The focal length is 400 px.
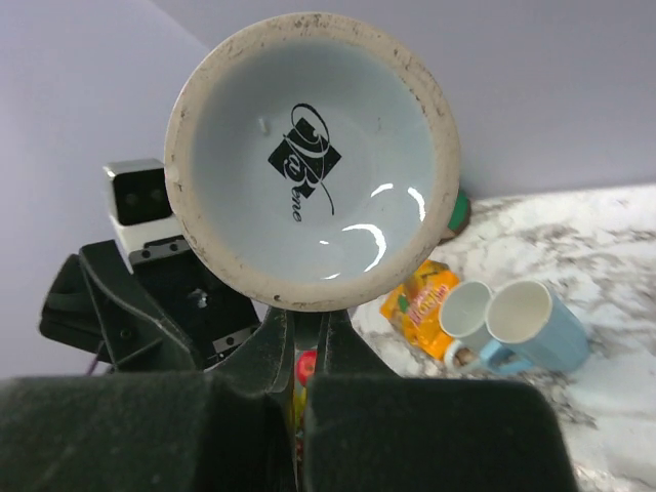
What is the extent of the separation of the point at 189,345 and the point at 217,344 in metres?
0.084

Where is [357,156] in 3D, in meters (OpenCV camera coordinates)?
(0.007, -0.026, 0.113)

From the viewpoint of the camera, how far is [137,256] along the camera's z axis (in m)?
0.277

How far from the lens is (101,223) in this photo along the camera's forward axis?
0.720 meters

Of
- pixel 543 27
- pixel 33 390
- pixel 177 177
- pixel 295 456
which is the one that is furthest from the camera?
pixel 543 27

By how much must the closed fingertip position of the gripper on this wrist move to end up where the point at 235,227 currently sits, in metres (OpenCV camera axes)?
(-0.020, -0.025, -0.040)

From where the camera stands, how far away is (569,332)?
44.8 centimetres

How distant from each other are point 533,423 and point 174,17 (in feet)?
3.103

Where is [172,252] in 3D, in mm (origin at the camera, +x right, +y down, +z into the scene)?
(-114, 3, 289)

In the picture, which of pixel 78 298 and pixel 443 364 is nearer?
pixel 78 298

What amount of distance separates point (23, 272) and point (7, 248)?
0.146 ft

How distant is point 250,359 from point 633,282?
1.843 feet

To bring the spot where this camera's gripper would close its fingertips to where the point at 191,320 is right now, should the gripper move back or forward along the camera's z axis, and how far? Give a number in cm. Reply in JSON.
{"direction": "forward", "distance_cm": 12.4}

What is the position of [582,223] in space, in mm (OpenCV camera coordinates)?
(373, -36, 591)

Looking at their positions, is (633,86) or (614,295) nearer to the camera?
(633,86)

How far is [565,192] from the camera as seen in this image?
64.7 centimetres

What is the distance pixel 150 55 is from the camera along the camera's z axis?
0.752m

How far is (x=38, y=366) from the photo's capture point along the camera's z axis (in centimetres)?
68.2

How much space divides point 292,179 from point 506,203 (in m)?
0.712

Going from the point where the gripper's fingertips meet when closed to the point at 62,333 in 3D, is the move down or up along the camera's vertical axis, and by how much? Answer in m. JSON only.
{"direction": "down", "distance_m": 0.048}

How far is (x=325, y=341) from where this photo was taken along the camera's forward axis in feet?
0.313

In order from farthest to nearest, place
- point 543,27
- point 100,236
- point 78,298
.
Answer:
point 100,236 > point 543,27 > point 78,298

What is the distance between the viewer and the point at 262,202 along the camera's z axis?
11.3 centimetres

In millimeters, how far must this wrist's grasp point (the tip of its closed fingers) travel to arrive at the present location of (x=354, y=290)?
45

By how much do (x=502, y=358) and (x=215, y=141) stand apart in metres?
0.487

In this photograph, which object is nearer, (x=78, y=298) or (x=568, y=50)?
(x=78, y=298)

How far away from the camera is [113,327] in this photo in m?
0.239
